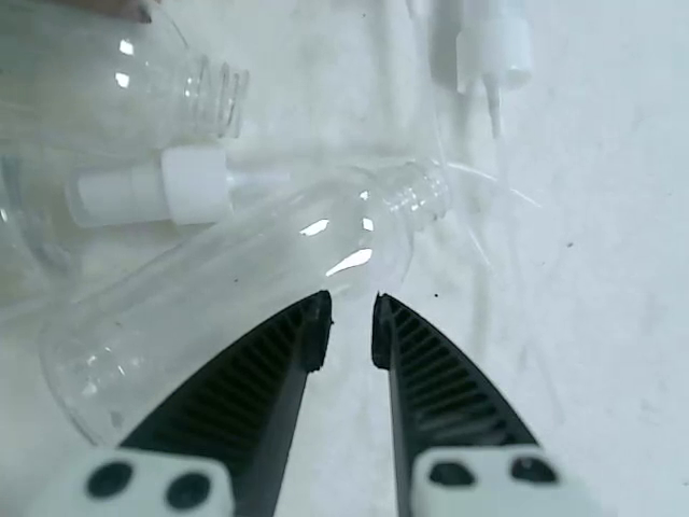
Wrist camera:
the surface at (276, 268) depth from viewpoint	0.162 metres
the surface at (12, 178) distance from lens	0.150 metres
the surface at (601, 205) camera distance	0.190 metres
depth reading for the surface at (354, 340)	0.174 metres
